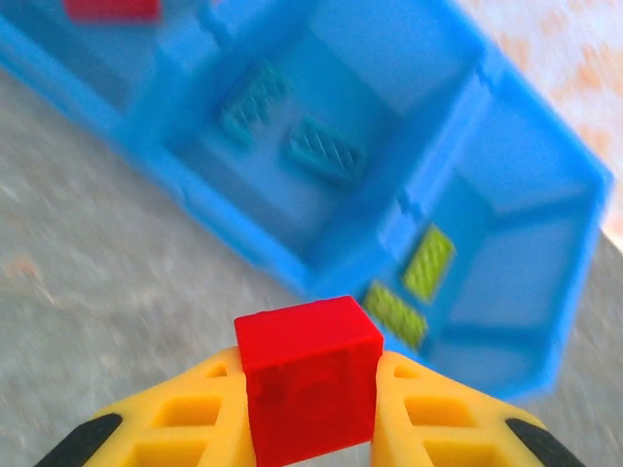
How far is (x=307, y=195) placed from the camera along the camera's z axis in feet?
1.088

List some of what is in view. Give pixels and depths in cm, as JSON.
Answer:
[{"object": "red lego", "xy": [310, 374], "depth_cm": 8.0}]

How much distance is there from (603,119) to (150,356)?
50.9cm

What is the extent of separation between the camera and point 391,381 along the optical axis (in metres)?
0.076

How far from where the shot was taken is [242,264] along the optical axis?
0.302 m

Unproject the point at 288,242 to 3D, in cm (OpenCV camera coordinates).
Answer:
(-1.5, 0.7, 31.7)

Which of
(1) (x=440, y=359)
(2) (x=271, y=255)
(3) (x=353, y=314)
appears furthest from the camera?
(1) (x=440, y=359)

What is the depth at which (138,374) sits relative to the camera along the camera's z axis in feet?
0.847

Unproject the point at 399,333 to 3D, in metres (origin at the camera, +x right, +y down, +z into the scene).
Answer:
(0.079, 0.085, 0.327)

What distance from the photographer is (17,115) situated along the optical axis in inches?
10.22

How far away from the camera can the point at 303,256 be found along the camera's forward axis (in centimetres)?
31.9

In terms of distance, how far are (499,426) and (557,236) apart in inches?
12.73

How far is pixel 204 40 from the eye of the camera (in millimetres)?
201

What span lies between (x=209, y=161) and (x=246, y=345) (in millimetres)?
242

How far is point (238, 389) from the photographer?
0.073 m

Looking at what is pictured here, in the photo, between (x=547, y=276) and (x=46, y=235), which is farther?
(x=547, y=276)

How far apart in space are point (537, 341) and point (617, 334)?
30.0 cm

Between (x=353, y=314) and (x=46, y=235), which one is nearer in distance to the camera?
(x=353, y=314)
